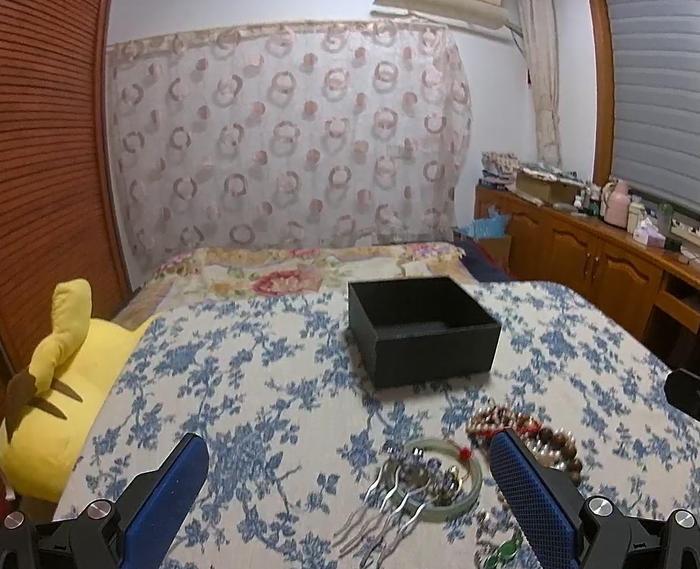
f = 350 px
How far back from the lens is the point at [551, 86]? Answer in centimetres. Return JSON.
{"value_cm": 176}
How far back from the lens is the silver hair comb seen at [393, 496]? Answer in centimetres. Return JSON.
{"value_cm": 21}
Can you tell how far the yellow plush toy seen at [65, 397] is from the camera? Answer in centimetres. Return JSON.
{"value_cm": 40}
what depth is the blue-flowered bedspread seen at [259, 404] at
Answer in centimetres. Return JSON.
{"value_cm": 30}
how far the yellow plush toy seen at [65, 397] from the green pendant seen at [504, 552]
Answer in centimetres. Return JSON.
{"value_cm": 61}
